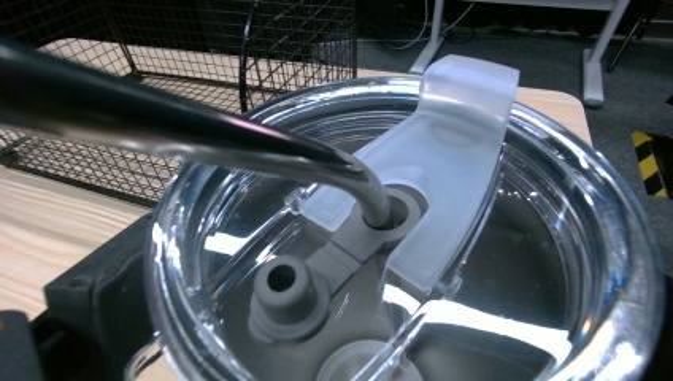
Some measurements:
Where along the depth axis is the surface at (69,188), counting from the camera? Roughly is fine.
approx. 317 millimetres

Where in the image do you see the basket, and how far from the camera (in mm)?
(157,64), 489 millimetres

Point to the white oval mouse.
can't see any white oval mouse

